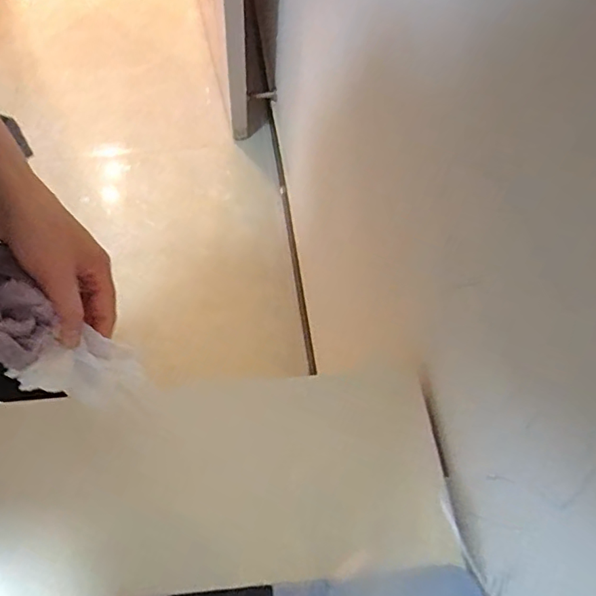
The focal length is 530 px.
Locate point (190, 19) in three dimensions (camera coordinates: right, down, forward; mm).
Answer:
(-355, -934, 1652)

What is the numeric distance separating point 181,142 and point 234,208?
300 millimetres

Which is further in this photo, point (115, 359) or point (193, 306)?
point (193, 306)

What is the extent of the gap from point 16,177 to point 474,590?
1.504ft

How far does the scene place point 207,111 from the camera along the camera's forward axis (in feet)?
5.117

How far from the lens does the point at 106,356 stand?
1.240ft

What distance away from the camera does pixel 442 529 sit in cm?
48.0

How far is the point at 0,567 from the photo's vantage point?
0.440 metres

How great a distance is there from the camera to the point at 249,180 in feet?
4.830

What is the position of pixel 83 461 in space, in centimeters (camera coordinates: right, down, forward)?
(-19.7, 14.7, 48.7)

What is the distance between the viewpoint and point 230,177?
4.834 feet

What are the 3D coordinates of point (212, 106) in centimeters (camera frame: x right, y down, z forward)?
(-26.2, -59.0, 156.2)

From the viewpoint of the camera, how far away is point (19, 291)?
337 millimetres

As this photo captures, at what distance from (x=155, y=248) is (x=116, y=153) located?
371mm

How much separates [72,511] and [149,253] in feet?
3.134

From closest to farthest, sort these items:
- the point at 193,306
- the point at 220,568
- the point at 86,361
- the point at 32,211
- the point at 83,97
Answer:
1. the point at 32,211
2. the point at 86,361
3. the point at 220,568
4. the point at 193,306
5. the point at 83,97

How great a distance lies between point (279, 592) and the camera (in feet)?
1.465

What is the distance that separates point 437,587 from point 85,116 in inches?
60.88

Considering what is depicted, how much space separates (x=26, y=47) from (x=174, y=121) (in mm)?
613

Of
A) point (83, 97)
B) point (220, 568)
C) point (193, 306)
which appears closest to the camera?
point (220, 568)

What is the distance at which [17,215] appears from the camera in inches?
13.03

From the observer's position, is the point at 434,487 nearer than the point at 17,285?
No

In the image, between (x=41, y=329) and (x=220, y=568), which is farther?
(x=220, y=568)
